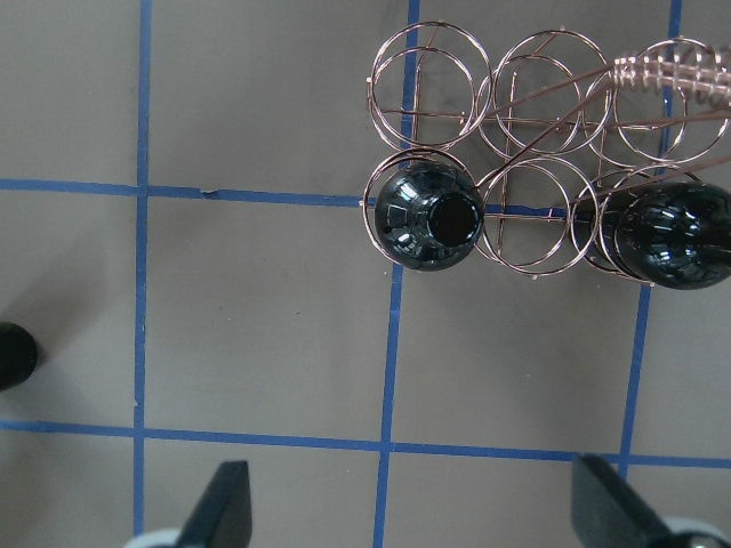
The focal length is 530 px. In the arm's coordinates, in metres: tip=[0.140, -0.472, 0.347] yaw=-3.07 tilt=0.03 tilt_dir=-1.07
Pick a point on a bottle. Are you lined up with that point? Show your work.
Bottle: at (427, 204)
Where the gripper would land: (386, 310)
Gap right in the image ≈ 0.016 m
Gap up in the image ≈ 0.085 m
Image right, in the arm's axes = (cos(yaw), sin(yaw)) = (cos(-3.07), sin(-3.07)) = (-0.997, -0.072)
Image up, in the arm's axes = (-sin(yaw), cos(yaw)) = (0.072, -0.997)
Move = gap right × image right + gap up × image up = 0.016 × (-0.997, -0.072) + 0.085 × (0.072, -0.997) = (-0.010, -0.086) m
New position = tip + move = (0.140, -0.472) + (-0.010, -0.086) = (0.130, -0.558) m
Distance to move = √((-0.010)² + (-0.086)²) = 0.087 m
Lined up (within 0.02 m)? 0.087 ≥ 0.02, so no
